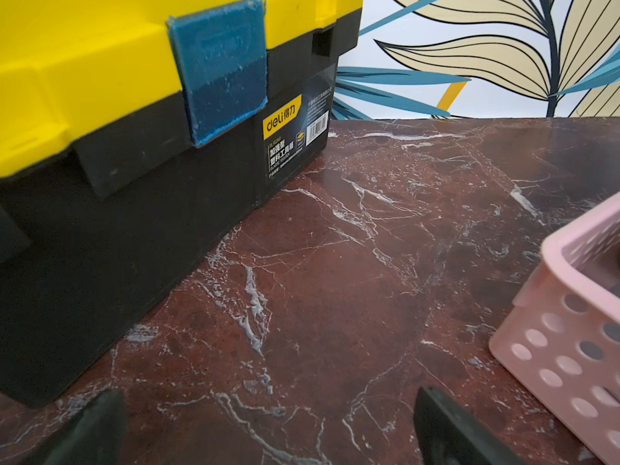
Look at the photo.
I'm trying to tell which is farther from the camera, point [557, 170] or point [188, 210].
Point [557, 170] is further.
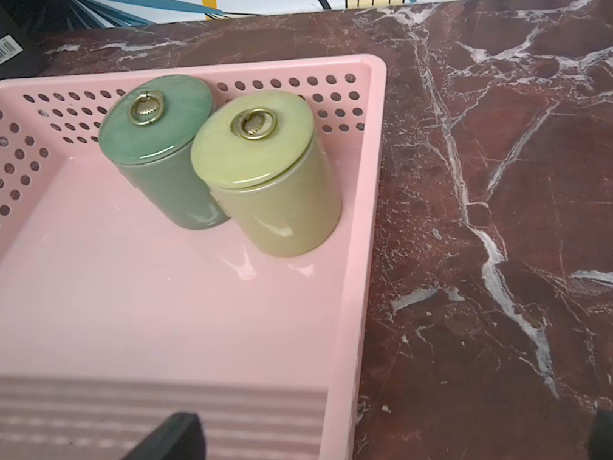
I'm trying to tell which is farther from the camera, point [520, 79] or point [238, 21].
Point [238, 21] is further.
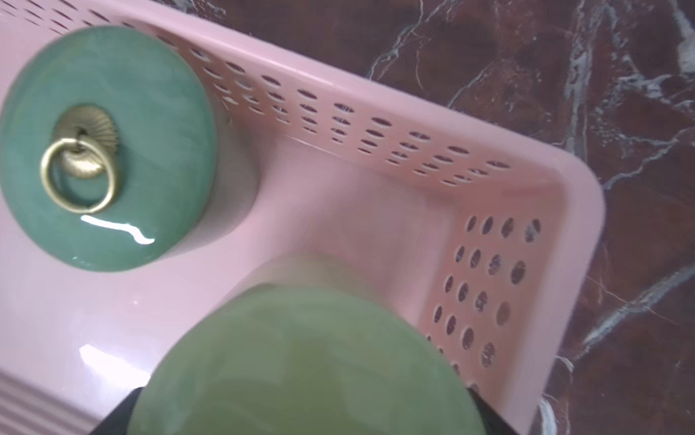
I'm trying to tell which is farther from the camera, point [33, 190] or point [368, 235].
Point [368, 235] is further.
